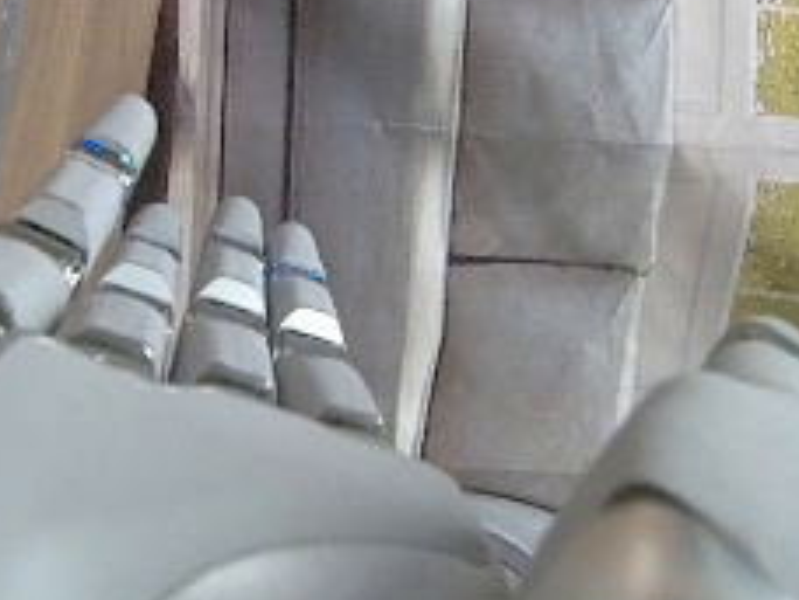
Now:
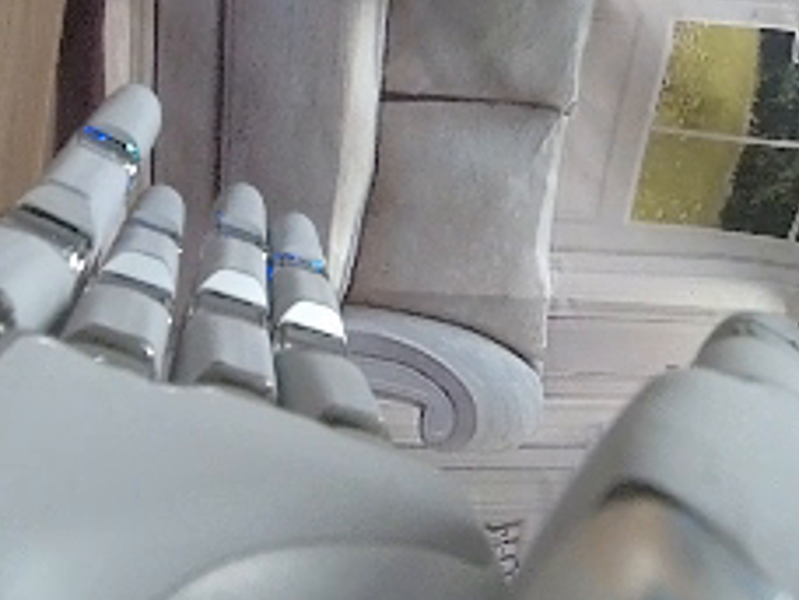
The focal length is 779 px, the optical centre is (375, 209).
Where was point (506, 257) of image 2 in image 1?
[585, 429]
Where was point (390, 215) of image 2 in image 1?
[461, 384]
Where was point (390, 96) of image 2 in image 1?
[458, 259]
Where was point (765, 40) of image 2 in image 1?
out of view
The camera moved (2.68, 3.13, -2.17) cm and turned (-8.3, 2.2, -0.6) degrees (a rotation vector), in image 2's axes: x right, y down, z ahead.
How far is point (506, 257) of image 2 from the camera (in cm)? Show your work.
Match in image 1: (585, 429)
Lens distortion: small, but non-square pixels can throw off triangulation
Depth by eye ≈ 61.9 cm
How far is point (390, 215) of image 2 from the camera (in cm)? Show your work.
Match in image 1: (461, 384)
Lens distortion: small, but non-square pixels can throw off triangulation
Depth by eye ≈ 60.9 cm
